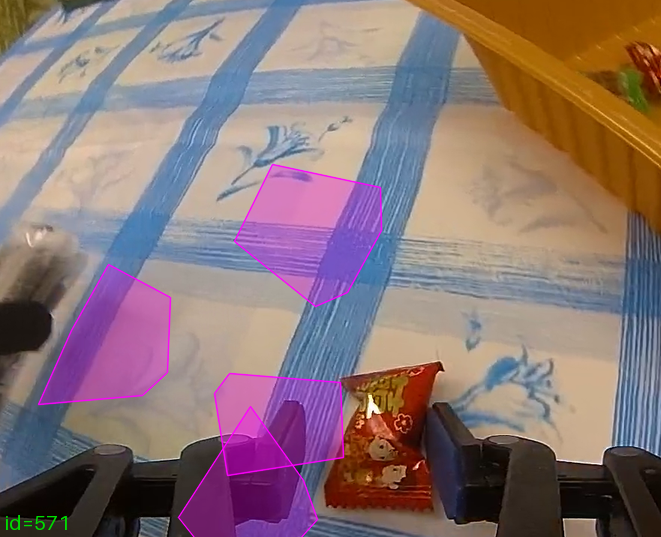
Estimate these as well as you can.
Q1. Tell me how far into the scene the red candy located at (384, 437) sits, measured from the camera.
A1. 160 mm

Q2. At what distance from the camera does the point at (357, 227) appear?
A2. 231 mm

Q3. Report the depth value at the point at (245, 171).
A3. 271 mm

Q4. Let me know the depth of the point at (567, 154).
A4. 218 mm

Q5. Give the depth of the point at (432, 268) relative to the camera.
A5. 209 mm

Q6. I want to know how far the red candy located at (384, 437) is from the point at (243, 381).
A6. 63 mm

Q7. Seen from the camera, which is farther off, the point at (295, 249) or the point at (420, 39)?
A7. the point at (420, 39)

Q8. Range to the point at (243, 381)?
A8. 201 mm

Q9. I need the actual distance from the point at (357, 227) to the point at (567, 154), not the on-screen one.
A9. 95 mm

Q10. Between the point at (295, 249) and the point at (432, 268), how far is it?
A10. 59 mm

